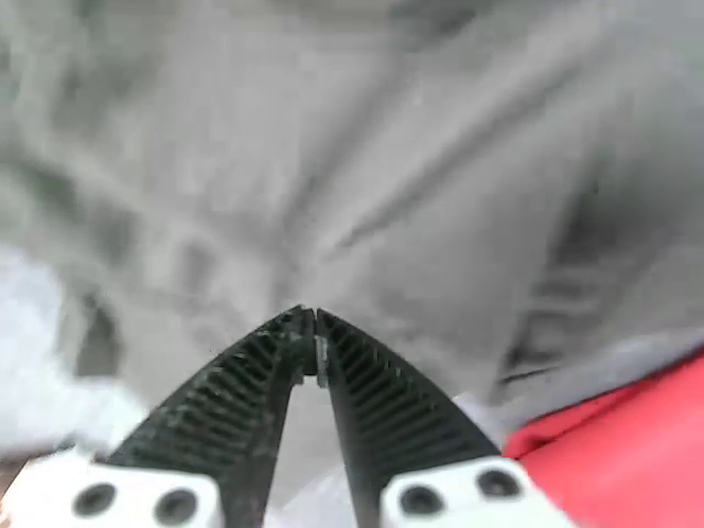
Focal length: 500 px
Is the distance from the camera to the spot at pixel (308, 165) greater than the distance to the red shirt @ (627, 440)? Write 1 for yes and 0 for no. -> 0
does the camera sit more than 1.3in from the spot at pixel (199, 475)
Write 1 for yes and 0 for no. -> 1
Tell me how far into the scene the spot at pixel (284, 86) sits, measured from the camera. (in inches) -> Maybe 4.7in.
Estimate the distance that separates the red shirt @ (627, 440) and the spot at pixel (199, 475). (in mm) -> It's about 134mm.
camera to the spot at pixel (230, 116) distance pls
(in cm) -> 12.6cm or so.
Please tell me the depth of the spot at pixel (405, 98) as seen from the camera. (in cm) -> I'd estimate 11.5cm.
